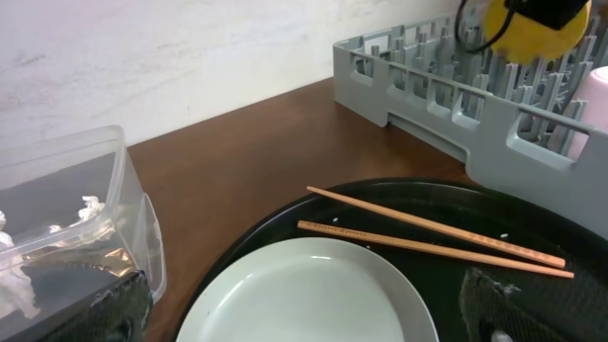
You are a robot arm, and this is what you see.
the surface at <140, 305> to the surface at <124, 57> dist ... 0.548 metres
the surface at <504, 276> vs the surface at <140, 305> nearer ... The surface at <140, 305>
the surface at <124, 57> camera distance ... 0.525 metres
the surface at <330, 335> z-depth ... 0.250 metres
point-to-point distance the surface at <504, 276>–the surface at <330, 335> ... 0.158 metres
